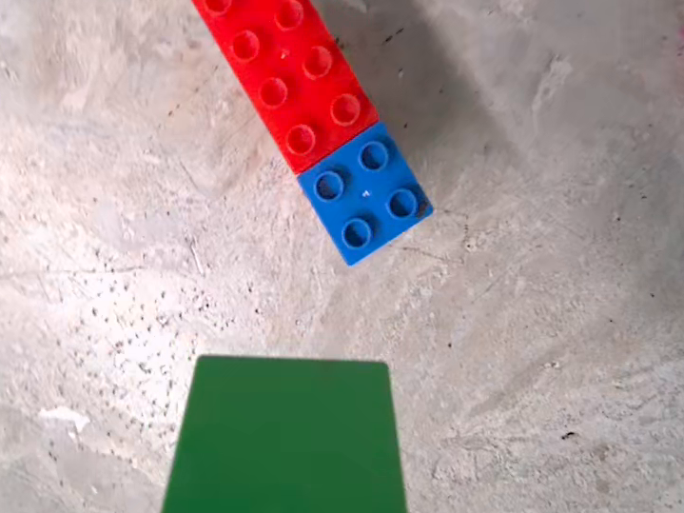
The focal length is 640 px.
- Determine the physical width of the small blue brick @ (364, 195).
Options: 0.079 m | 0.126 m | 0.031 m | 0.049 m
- 0.031 m
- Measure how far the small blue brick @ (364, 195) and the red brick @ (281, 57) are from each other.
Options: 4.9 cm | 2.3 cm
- 4.9 cm
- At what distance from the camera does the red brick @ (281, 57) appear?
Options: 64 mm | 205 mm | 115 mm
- 205 mm
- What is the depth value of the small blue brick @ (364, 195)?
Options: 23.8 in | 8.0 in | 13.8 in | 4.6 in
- 8.0 in
